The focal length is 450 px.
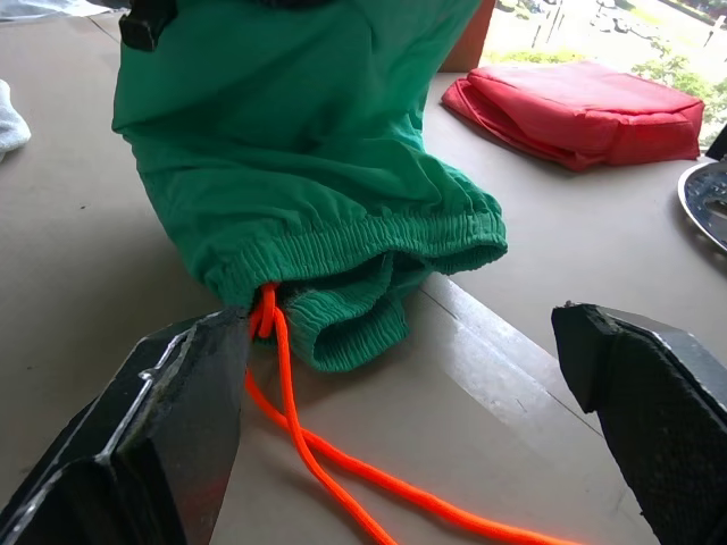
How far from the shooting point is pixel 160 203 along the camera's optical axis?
0.715 ft

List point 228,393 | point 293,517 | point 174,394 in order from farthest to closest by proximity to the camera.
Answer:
1. point 293,517
2. point 228,393
3. point 174,394

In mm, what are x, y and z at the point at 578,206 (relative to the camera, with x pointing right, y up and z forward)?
(169, 53, 346)

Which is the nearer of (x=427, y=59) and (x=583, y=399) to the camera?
(x=583, y=399)

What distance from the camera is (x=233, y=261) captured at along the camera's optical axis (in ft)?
0.61

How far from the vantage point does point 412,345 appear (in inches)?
9.13

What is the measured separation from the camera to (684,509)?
6.5 cm

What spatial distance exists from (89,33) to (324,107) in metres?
0.51

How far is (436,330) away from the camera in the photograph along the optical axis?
0.790 ft

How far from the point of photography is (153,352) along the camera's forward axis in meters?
0.07

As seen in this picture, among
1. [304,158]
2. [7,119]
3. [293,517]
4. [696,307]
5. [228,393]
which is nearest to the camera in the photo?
[228,393]

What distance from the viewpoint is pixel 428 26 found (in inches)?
8.35

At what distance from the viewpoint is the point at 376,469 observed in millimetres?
181

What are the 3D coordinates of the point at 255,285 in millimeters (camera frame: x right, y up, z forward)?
(-45, -5, 184)

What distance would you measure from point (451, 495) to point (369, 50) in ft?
0.64

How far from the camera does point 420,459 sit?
7.36 inches

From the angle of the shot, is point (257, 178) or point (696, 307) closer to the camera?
point (257, 178)

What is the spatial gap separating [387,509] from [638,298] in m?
0.21

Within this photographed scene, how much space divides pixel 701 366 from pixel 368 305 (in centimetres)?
14.8

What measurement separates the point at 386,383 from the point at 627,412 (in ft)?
0.47

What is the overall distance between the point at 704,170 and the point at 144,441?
1.617 ft

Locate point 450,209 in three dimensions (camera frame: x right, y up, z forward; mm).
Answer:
(43, 32, 221)
